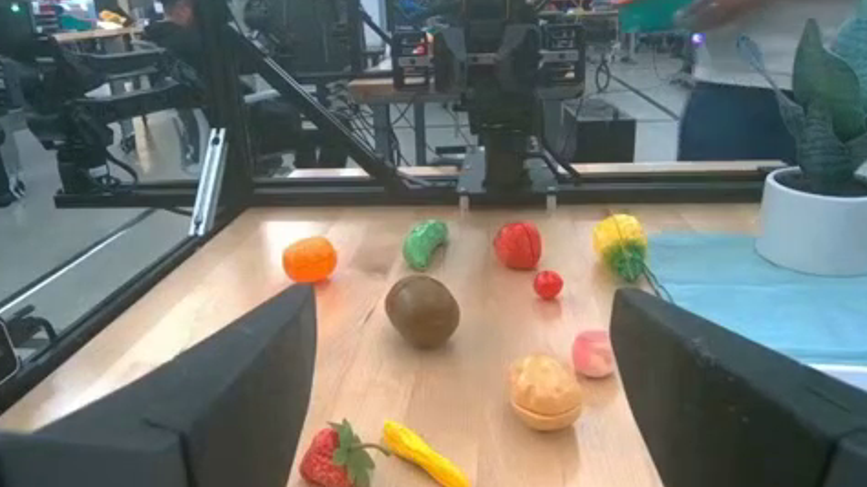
The lateral correction needed for the produce seen at [410, 449] is to the left.
The approach depth from the fingertips to the produce seen at [410, 449] is about 0.18 m.
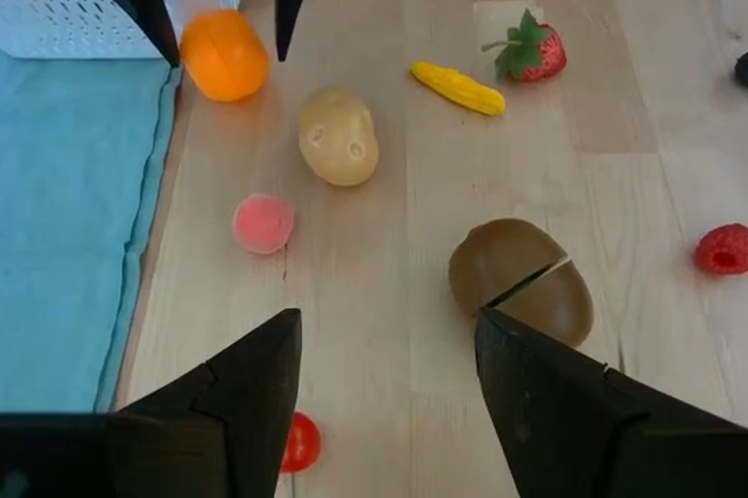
The lateral correction needed for the potato seen at [338, 137] is to the left.
The approach depth from the fingertips to the small red-and-green toy strawberry seen at [532, 60] is about 0.18 m.
